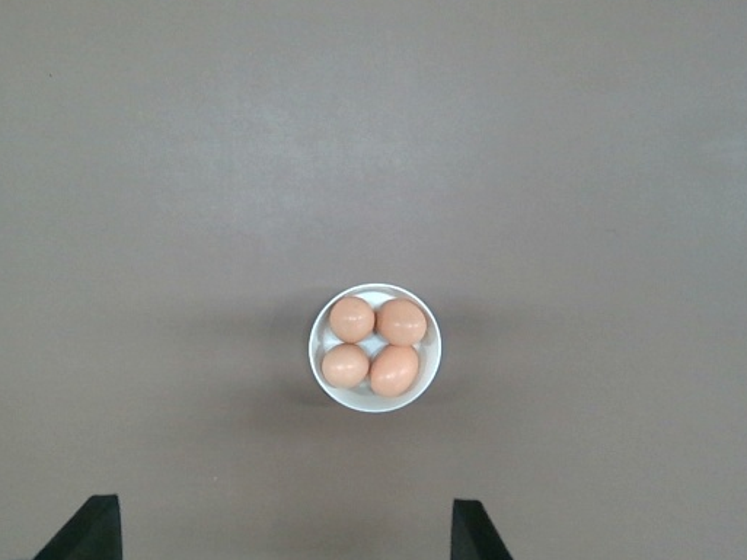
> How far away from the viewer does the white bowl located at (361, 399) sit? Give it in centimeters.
Maybe 52.7 cm.
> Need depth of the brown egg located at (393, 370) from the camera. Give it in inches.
Close to 20.1 in.
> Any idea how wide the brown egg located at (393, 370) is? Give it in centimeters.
It's about 4.2 cm across.
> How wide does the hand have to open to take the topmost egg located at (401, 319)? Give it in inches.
Something like 1.7 in.
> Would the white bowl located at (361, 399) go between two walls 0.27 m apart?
Yes.
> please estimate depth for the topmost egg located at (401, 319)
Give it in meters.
Around 0.505 m.
